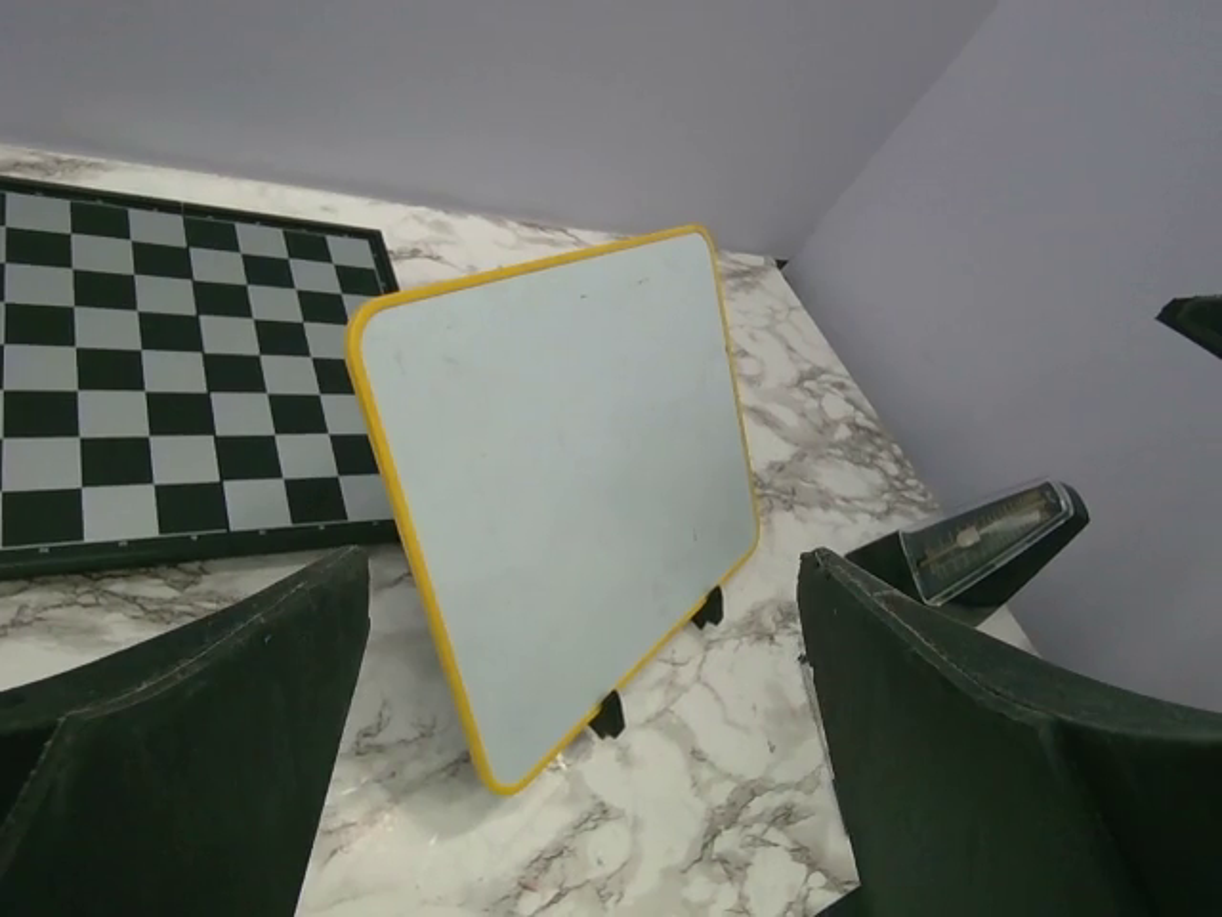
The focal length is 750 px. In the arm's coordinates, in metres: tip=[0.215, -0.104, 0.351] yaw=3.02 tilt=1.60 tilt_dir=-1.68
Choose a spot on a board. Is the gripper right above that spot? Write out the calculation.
Board: pixel (548, 402)
Where the gripper would land: (300, 896)
Gap right in the image ≈ 0.052 m
Gap up in the image ≈ 0.236 m
Image right, in the arm's axes = (cos(yaw), sin(yaw)) = (cos(3.02), sin(3.02)) = (-0.993, 0.121)
Image up, in the arm's axes = (-sin(yaw), cos(yaw)) = (-0.121, -0.993)
Move = gap right × image right + gap up × image up = 0.052 × (-0.993, 0.121) + 0.236 × (-0.121, -0.993) = (-0.080, -0.228) m
Goal = tip + move = (0.215, -0.104) + (-0.080, -0.228) = (0.135, -0.332) m
Length of the move = √((-0.080)² + (-0.228)²) = 0.242 m
Lined up (within 0.02 m)? 0.242 ≥ 0.02, so no
